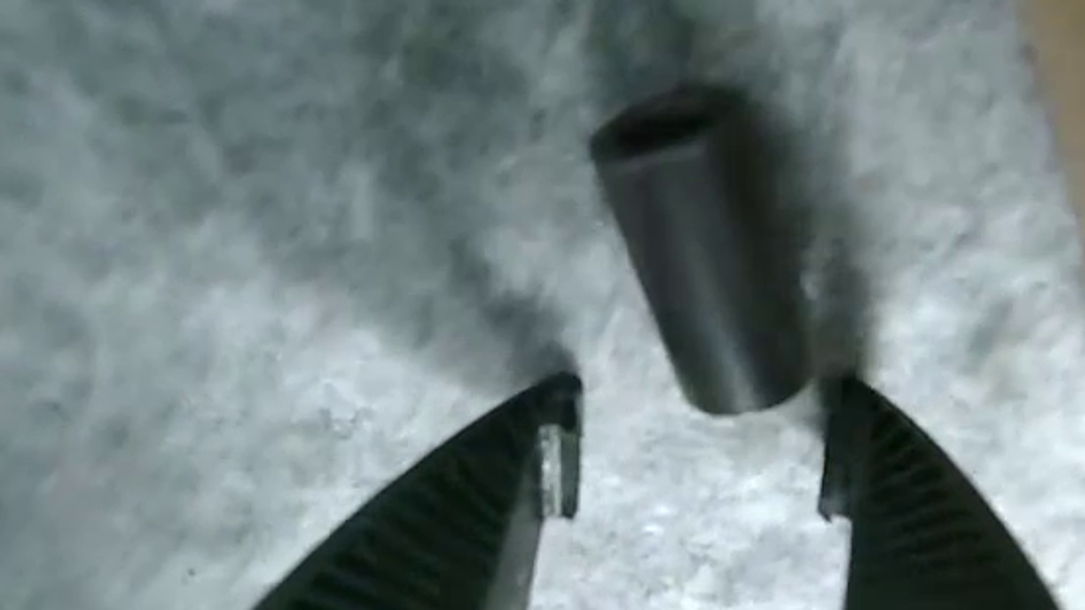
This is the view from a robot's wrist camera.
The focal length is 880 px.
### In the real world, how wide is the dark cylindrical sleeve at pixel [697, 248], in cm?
approx. 1.6 cm

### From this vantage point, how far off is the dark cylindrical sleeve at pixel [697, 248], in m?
approx. 0.092 m

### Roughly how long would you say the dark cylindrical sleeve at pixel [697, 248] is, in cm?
approx. 3.7 cm

